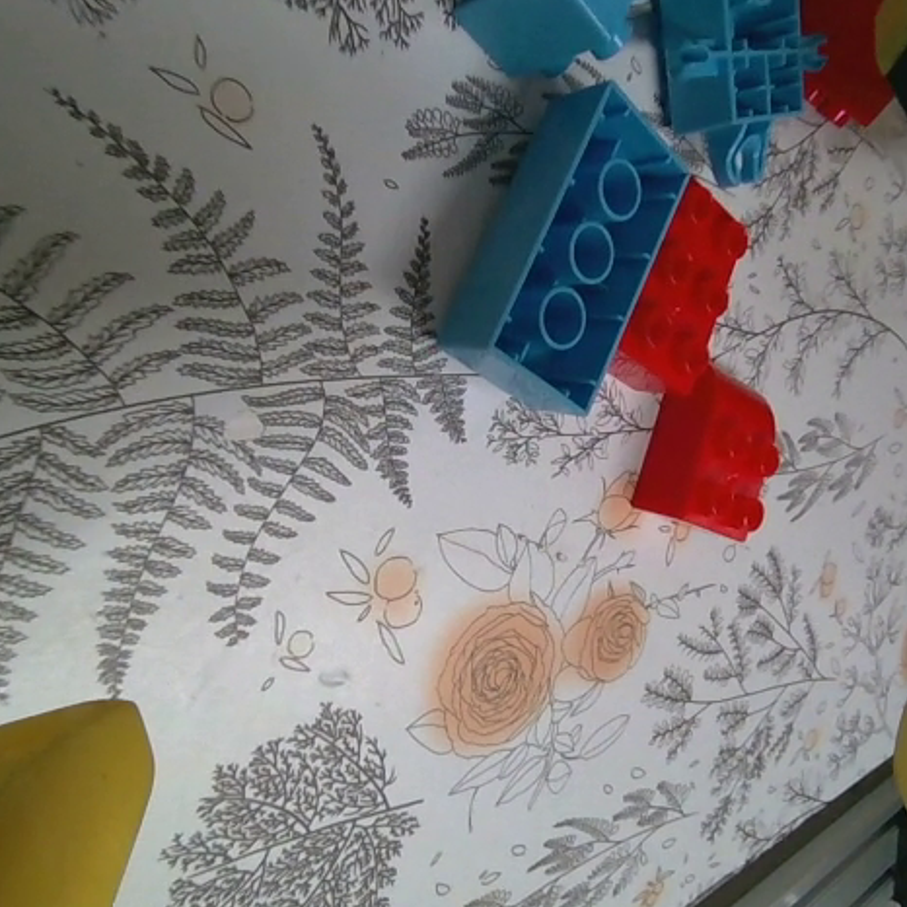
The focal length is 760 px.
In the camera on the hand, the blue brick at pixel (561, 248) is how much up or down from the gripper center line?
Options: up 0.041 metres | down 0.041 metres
up 0.041 metres
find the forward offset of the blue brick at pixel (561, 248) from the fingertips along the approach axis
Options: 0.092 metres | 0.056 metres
0.092 metres
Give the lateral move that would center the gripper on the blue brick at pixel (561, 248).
right 0.009 metres
